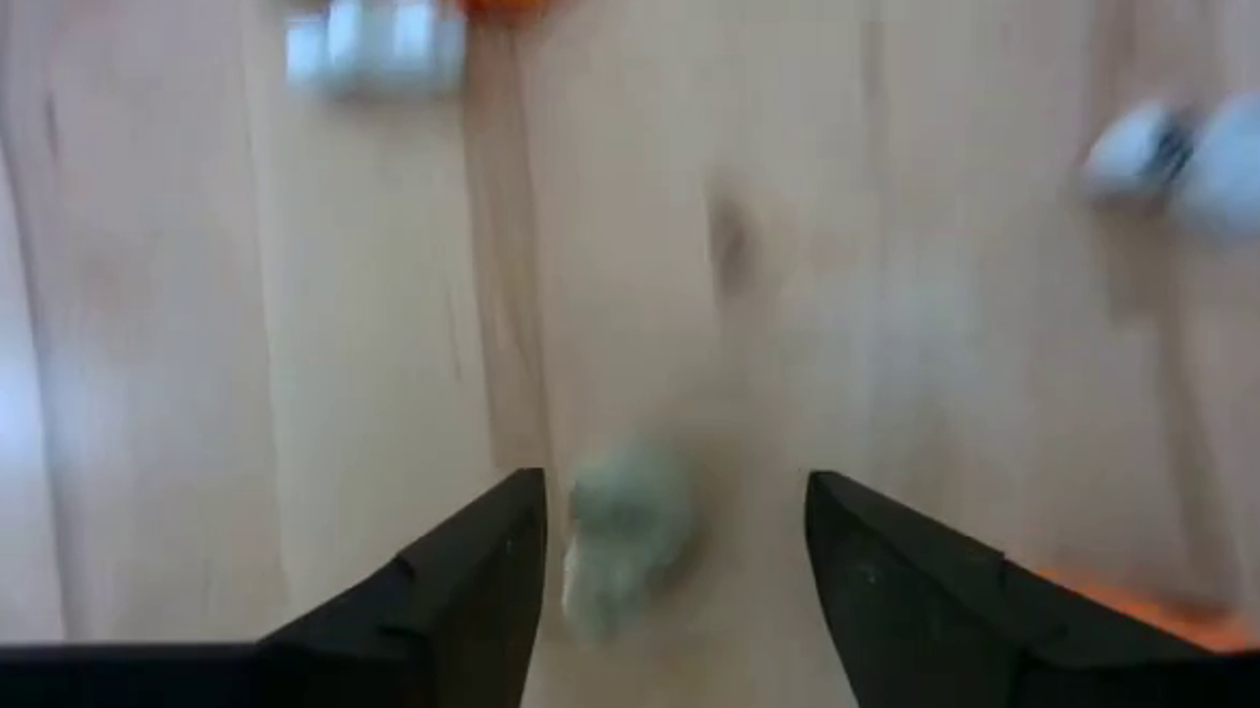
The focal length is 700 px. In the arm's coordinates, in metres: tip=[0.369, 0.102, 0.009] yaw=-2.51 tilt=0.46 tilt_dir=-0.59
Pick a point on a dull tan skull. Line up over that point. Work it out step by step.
Dull tan skull: pixel (614, 539)
Where the gripper would land: (686, 493)
Offset right in the image ≈ -0.013 m
Offset up in the image ≈ -0.009 m
Image right, in the arm's axes = (cos(yaw), sin(yaw)) = (cos(-2.51), sin(-2.51)) = (-0.807, -0.590)
Image up, in the arm's axes = (-sin(yaw), cos(yaw)) = (0.590, -0.807)
Move = offset right · image right + offset up · image up = -0.013 · (-0.807, -0.590) + (-0.009) · (0.590, -0.807) = (0.005, 0.015) m
Target = tip + move = (0.369, 0.102) + (0.005, 0.015) = (0.374, 0.117) m
Distance to move = √(0.005² + 0.015²) = 0.016 m
Lined up already (within 0.02 m)? 0.016 < 0.02, so yes
